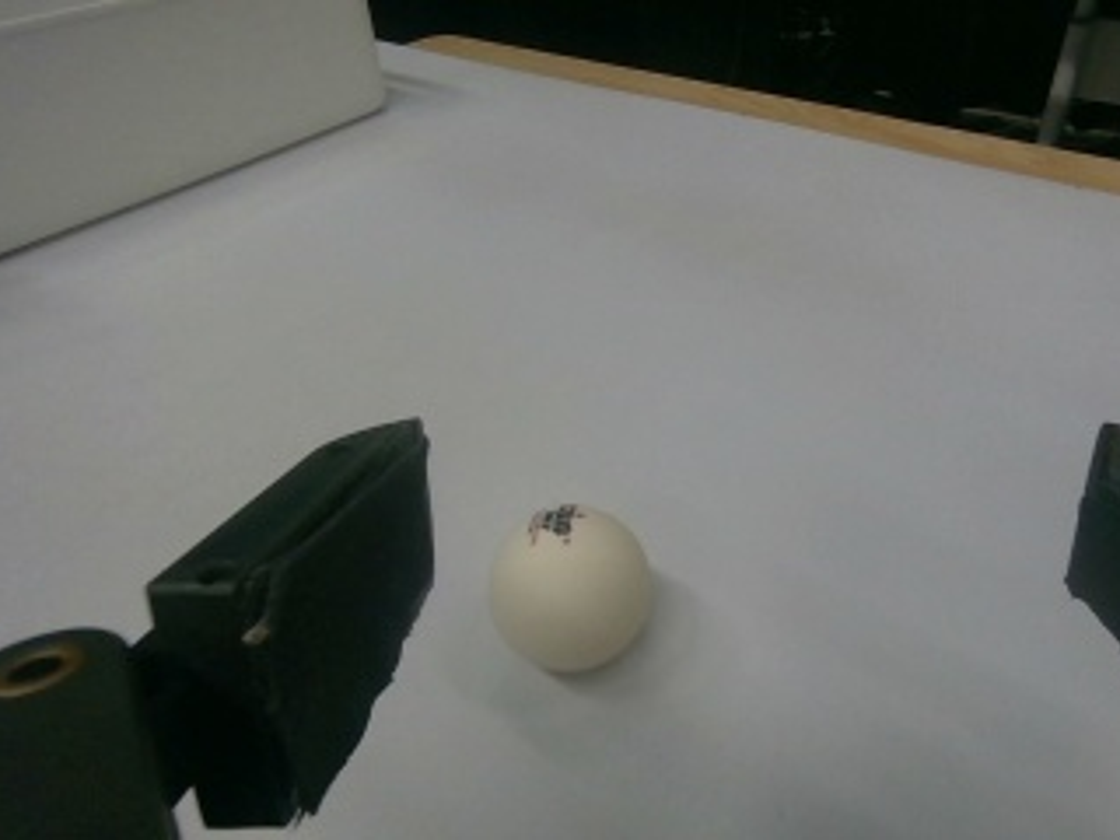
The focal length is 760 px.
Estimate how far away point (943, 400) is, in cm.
27.0
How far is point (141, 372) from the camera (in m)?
0.30
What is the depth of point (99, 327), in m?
0.32
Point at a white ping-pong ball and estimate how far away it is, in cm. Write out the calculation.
Location: (568, 575)
Edge pixels: (572, 505), (572, 670)
Size in pixels = 670 - 505 = 165 px
Physical size ≈ 3.8 cm
Distance = focal length · physical size / size in pixels = 760 · 3.8 / 165 = 17.5 cm
